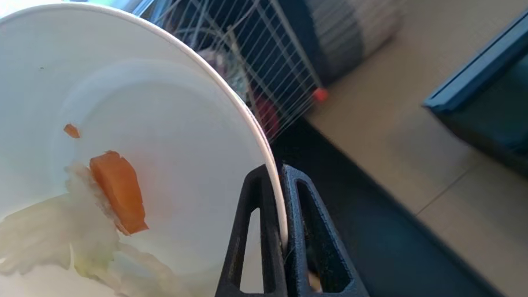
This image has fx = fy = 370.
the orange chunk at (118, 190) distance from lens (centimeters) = 15
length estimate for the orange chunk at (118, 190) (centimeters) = 4
